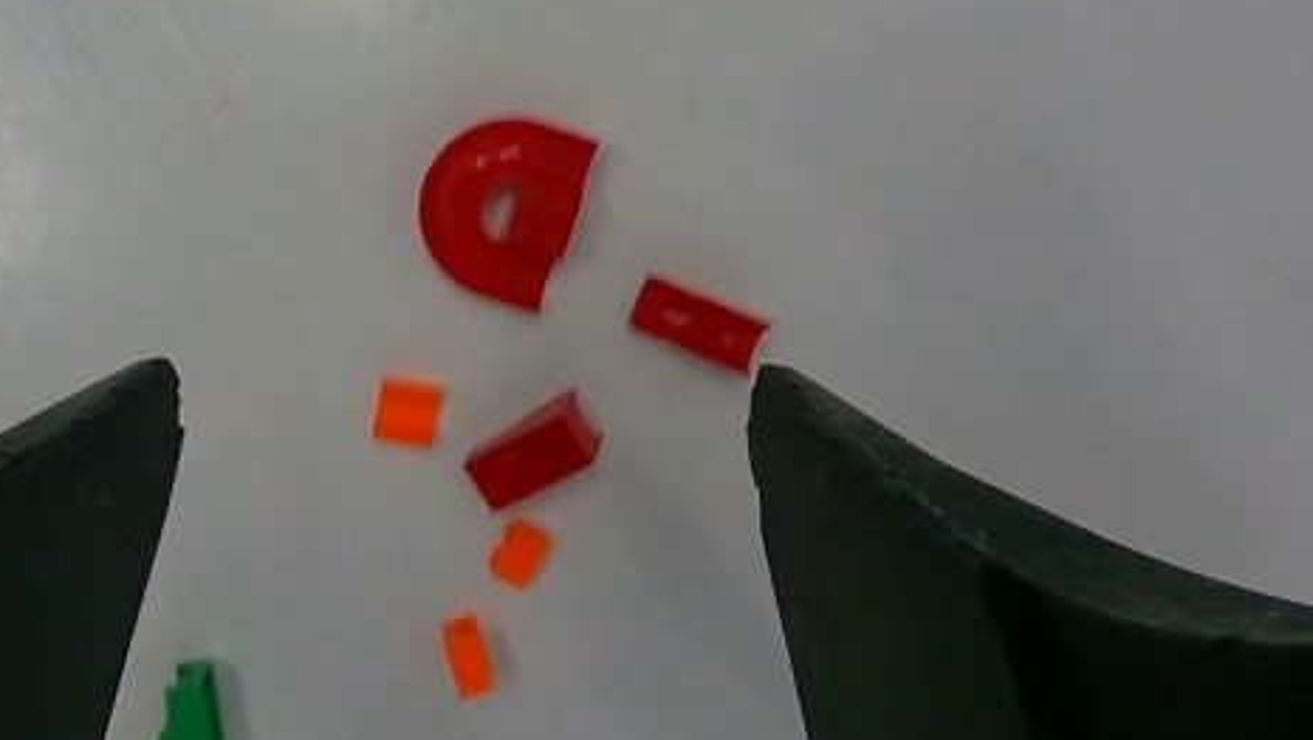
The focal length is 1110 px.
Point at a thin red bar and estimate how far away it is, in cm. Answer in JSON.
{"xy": [698, 323], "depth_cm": 29.3}
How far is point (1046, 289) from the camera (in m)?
0.312
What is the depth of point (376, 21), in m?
0.291
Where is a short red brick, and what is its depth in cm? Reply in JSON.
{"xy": [535, 447], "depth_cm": 28.9}
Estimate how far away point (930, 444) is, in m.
0.312
